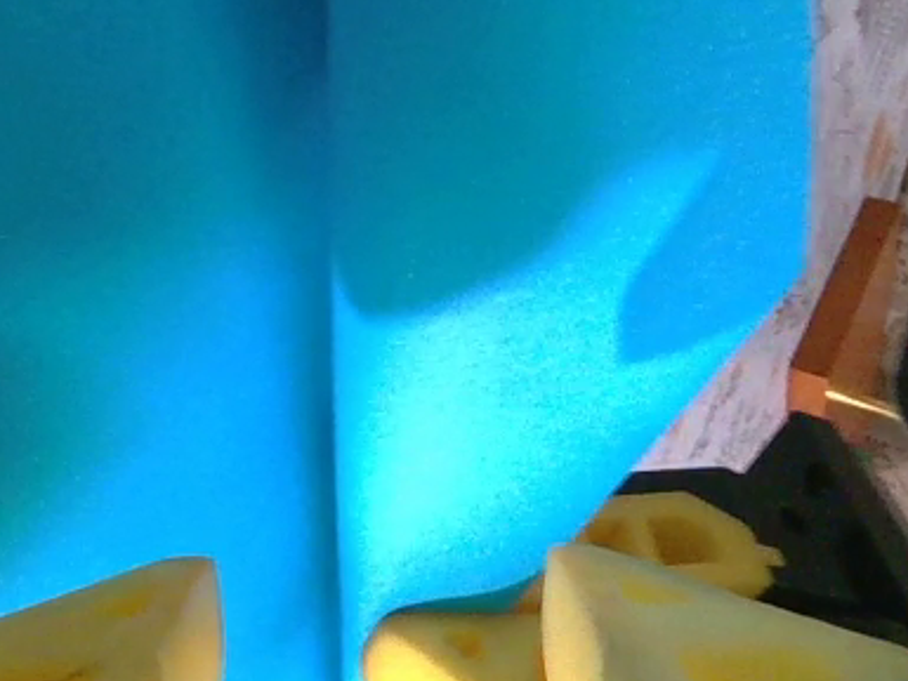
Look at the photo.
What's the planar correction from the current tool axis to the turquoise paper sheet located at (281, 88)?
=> Left 0.5 in, up 1.7 in
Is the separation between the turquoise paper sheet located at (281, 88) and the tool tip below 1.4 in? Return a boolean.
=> False
